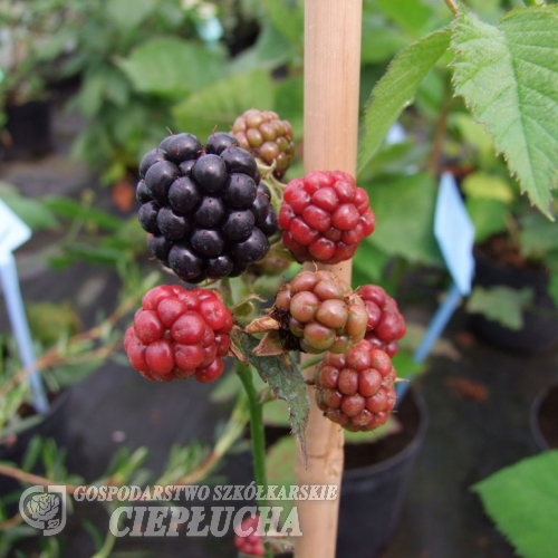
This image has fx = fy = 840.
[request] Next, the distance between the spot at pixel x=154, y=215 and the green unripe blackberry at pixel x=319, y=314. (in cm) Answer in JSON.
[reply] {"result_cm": 3.5}
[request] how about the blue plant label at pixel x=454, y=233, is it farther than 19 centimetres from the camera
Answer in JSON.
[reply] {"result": true}
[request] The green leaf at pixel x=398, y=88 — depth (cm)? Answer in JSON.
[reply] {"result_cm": 15.7}
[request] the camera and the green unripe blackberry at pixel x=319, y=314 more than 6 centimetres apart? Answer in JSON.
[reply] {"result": true}
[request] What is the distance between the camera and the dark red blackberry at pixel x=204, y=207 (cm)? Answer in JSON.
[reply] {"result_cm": 14.5}
